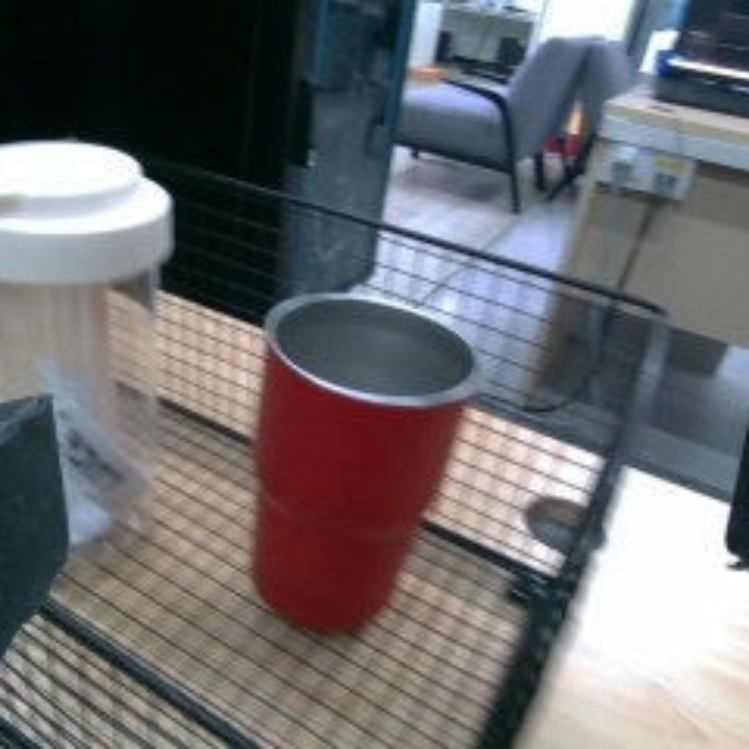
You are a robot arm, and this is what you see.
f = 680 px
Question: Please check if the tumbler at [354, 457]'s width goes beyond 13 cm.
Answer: no

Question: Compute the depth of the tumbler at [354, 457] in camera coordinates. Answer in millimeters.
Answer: Looks like 240 mm.

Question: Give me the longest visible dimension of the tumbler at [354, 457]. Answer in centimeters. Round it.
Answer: It comes to about 15 cm.

